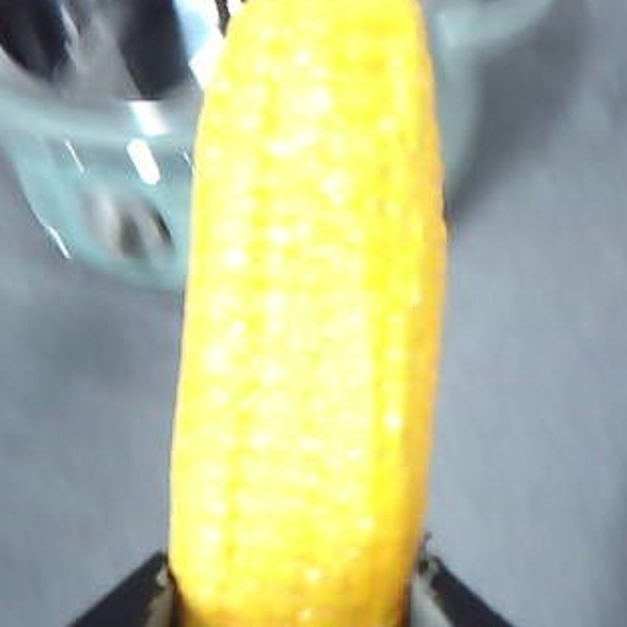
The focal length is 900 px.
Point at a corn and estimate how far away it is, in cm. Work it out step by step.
Pixel: (317, 251)
Opposite edges: (177, 405), (429, 420)
Size in pixels = sqrt((429 - 177)^2 + (420 - 405)^2) = 252 px
Physical size ≈ 3.3 cm
Distance = focal length * physical size / size in pixels = 900 * 3.3 / 252 = 11.8 cm
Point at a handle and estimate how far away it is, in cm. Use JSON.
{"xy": [491, 23], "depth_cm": 36.7}
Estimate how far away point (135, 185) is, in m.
0.363
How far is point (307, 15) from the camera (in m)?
0.114
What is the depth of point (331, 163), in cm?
11.2
